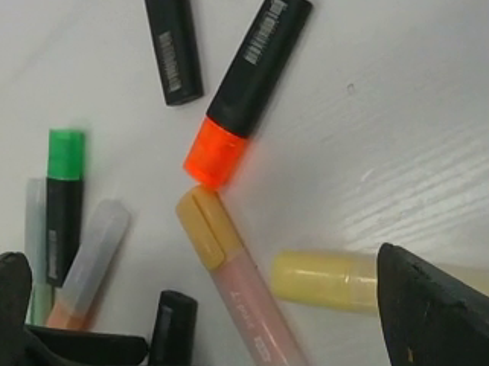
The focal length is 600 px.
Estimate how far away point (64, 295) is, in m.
0.388
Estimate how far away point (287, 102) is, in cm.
29.6
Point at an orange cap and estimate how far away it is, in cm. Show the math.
Pixel: (217, 150)
Edge pixels: (201, 182), (226, 132)
Size in pixels = √((226 - 201)² + (182 - 132)²) = 56 px
True size ≈ 3.0 cm
Depth = focal length · true size / size in pixels = 600 · 3.0 / 56 = 32.1 cm
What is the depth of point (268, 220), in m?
0.303
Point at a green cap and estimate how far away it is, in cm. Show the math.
Pixel: (64, 165)
Edge pixels: (65, 130), (65, 179)
Size in pixels = 179 - 130 = 49 px
True size ≈ 3.1 cm
Depth = focal length · true size / size in pixels = 600 · 3.1 / 49 = 38.0 cm
